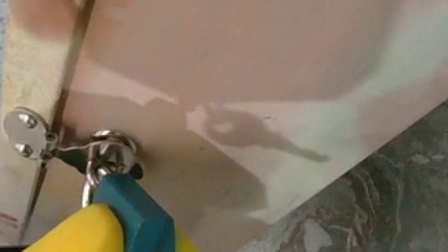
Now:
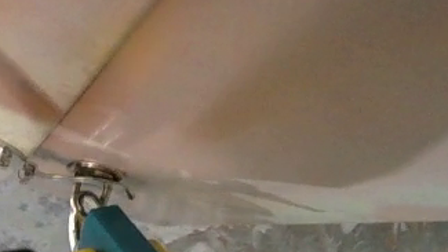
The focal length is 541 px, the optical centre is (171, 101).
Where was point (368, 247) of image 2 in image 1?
out of view
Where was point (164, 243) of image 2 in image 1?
out of view
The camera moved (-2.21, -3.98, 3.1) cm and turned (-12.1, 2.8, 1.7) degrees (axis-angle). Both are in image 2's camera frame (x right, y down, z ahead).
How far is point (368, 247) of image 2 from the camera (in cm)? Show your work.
Same point in image 1: out of view, so can't triangulate
Depth ≈ 22.5 cm
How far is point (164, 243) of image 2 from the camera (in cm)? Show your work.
Same point in image 1: out of view, so can't triangulate
Depth ≈ 45.4 cm
